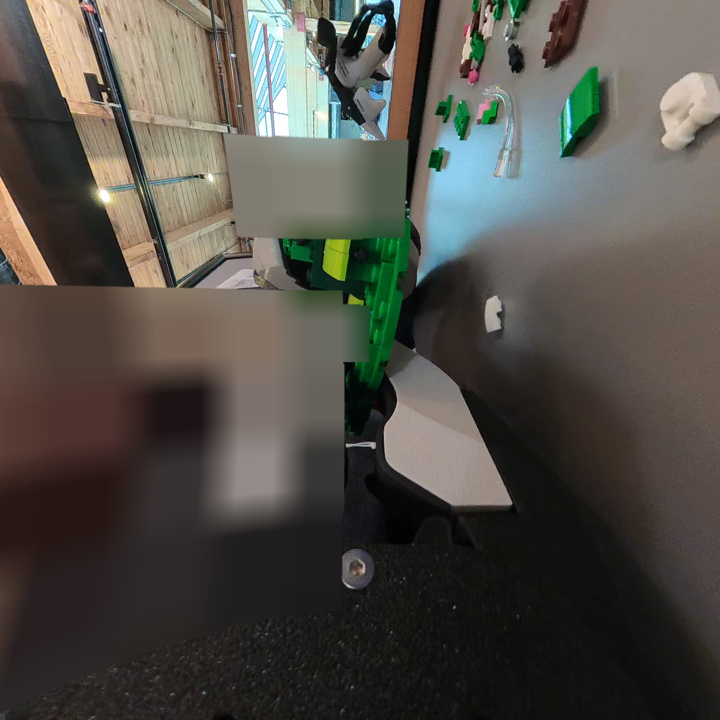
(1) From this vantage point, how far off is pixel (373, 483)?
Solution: 0.23 metres
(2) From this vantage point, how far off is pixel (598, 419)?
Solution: 0.09 metres
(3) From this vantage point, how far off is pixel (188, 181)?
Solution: 4.38 metres
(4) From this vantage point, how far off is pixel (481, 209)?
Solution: 0.19 metres
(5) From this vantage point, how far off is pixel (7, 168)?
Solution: 1.68 metres
